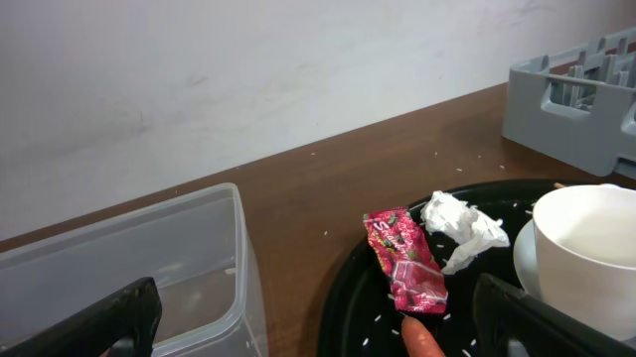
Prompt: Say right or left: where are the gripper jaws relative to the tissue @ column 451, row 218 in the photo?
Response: left

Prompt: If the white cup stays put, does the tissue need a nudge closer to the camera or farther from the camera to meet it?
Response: closer

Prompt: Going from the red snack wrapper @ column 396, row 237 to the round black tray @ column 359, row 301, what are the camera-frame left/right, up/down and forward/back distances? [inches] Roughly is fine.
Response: 2 in left; 2 in down; 2 in back

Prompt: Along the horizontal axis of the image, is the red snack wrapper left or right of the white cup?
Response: left

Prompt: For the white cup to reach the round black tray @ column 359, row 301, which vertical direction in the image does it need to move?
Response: down

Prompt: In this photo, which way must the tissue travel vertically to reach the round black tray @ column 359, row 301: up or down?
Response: down

